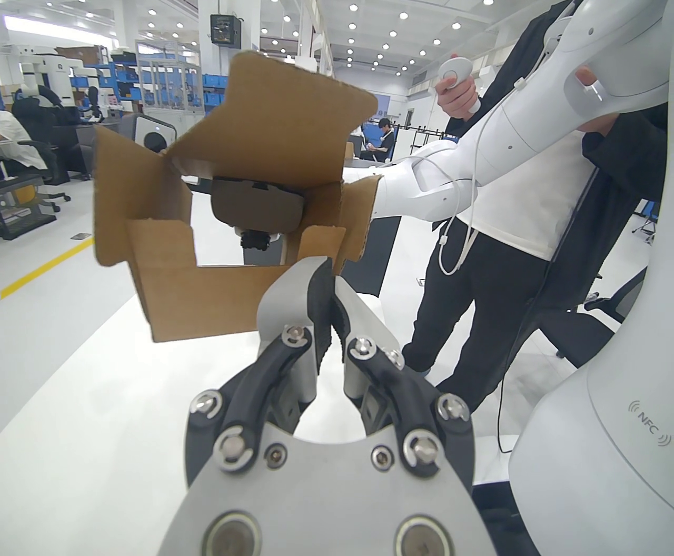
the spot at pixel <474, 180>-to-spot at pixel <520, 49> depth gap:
3.7 in.
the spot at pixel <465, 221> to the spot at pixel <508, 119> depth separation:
14.0 in.
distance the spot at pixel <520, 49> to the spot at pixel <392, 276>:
70.0 in.
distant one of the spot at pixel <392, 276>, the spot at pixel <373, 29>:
The spot at pixel <373, 29>.
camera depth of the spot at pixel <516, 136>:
12.5 in.
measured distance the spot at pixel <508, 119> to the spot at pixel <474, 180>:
3.6 in.
